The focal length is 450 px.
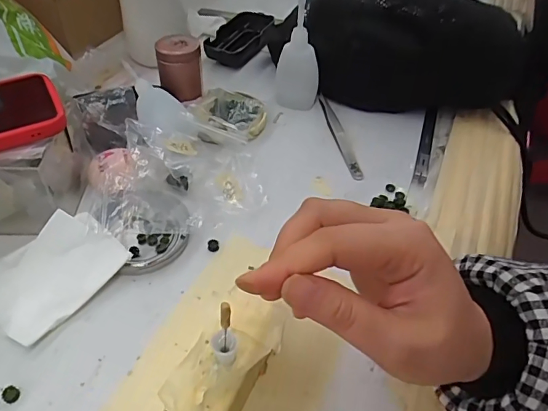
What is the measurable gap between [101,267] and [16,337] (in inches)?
2.65

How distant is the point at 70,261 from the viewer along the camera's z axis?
1.013 feet

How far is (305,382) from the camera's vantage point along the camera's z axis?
0.27 meters

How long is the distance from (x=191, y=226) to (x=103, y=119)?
0.14 metres

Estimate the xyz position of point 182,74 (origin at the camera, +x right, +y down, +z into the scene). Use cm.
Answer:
(-9.2, -13.2, 44.5)

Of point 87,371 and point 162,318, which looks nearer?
point 87,371

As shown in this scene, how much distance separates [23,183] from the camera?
0.990 ft

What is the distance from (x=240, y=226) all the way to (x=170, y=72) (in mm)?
193

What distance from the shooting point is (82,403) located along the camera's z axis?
0.26m

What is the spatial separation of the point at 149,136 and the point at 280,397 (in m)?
0.22

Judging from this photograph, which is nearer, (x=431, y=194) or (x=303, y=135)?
(x=431, y=194)

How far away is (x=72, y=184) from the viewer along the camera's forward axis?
35.9cm

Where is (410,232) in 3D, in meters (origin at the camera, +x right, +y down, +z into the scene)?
(0.061, 0.012, 0.207)

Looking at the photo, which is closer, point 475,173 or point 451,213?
point 451,213

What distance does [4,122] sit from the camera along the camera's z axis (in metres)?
0.39

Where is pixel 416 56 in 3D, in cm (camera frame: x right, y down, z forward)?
(13.4, -14.2, 43.6)

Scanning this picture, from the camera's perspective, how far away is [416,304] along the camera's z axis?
0.20 meters

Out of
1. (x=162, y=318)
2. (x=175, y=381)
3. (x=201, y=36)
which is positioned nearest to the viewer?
(x=175, y=381)

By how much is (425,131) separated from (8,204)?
0.37 m

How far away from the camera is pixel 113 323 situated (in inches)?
11.56

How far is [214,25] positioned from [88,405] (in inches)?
19.45

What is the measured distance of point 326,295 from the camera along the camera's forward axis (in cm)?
19.5

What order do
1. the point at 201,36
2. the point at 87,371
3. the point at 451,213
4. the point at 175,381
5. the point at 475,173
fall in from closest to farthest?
the point at 175,381 < the point at 87,371 < the point at 451,213 < the point at 475,173 < the point at 201,36
